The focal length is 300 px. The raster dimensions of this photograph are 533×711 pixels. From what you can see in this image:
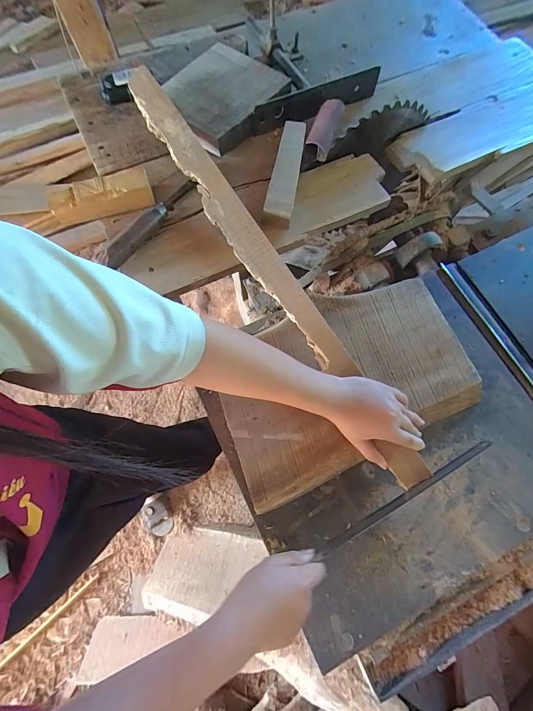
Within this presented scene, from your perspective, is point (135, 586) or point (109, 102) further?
point (135, 586)

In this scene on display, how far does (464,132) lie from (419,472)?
612 millimetres

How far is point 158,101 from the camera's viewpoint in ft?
1.682

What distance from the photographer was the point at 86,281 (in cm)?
19.8

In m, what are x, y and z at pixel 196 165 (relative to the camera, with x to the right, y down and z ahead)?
(-0.111, -0.300, 0.477)

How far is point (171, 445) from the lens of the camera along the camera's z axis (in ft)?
2.034

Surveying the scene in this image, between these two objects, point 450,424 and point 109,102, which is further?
point 109,102

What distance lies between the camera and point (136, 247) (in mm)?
464

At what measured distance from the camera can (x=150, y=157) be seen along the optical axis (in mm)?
538

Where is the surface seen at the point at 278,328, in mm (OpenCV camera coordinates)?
(18, -41, 457)

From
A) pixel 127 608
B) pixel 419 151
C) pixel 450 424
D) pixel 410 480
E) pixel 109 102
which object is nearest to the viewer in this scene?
pixel 410 480

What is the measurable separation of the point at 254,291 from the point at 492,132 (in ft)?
1.738

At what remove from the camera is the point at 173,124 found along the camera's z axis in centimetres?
49.8

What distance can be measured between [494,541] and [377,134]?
26.10 inches

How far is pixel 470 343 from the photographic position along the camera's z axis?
0.486 meters

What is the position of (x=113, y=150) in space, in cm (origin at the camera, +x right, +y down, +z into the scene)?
(-27.8, -37.3, 55.0)

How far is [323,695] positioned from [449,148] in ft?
3.625

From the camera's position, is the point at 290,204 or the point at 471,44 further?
the point at 471,44

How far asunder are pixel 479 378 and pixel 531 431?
10.7 cm

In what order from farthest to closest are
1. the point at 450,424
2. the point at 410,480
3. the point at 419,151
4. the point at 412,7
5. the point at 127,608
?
the point at 127,608 → the point at 412,7 → the point at 419,151 → the point at 450,424 → the point at 410,480

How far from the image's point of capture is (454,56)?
62.3 centimetres

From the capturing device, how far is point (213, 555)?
3.026 ft

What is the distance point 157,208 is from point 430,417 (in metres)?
0.516
